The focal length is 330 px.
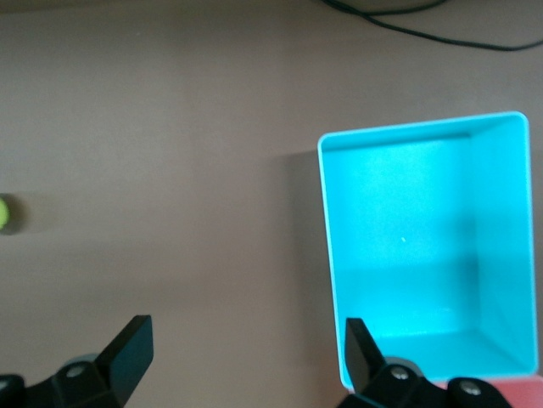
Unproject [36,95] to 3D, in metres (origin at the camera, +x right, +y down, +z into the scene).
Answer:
(-0.367, -0.169, 0.502)

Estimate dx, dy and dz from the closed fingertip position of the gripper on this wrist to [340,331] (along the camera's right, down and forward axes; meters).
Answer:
(0.108, 0.123, 0.310)

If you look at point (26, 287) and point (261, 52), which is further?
point (26, 287)

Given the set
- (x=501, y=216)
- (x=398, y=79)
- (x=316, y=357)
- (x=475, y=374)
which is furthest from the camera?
(x=316, y=357)

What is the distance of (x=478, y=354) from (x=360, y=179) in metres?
0.272

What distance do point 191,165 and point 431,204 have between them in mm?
363

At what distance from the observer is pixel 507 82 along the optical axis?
1.532 ft

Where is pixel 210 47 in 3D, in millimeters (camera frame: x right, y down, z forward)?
(-93, -233, 482)

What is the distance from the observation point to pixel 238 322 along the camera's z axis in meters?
0.520

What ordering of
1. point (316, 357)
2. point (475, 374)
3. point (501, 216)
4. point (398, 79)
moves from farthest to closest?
point (316, 357) > point (398, 79) > point (501, 216) > point (475, 374)

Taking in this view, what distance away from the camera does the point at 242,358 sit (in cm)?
52.6

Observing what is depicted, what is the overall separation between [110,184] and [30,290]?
22.6cm

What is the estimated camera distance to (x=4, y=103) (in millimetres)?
505

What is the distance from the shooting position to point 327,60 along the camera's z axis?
47.6 cm

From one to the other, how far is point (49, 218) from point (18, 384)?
1.644 ft

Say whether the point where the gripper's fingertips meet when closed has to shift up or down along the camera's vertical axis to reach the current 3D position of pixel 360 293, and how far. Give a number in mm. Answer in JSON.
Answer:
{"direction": "down", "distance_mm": 74}

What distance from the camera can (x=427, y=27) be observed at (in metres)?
0.465

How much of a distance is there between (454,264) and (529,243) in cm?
13.6

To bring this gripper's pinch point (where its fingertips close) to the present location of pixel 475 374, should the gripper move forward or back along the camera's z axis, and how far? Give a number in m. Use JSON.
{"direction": "forward", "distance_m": 0.211}

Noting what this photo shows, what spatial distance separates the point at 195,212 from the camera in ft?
1.664

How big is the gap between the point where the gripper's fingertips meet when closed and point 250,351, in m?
0.401

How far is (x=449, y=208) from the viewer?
480 millimetres

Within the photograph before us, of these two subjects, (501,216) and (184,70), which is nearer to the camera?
(501,216)

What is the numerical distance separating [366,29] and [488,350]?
1.528 ft

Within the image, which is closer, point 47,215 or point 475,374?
point 475,374

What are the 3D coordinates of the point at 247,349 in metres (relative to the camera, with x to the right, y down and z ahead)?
(-0.042, 0.231, 0.524)

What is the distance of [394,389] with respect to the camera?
0.097 metres
